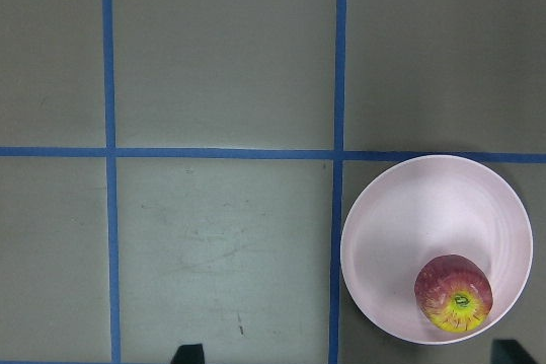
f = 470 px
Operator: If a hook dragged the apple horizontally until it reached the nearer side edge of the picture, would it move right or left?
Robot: right
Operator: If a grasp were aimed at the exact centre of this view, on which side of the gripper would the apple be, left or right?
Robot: right
